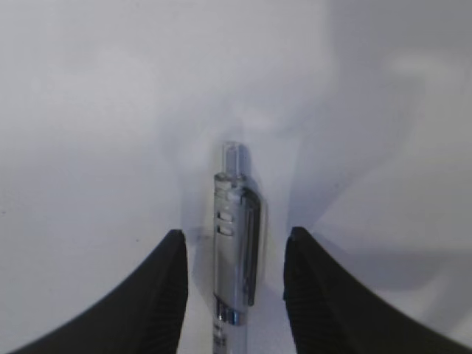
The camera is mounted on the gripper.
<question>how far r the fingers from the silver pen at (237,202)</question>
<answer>Roughly 1.3 cm.</answer>
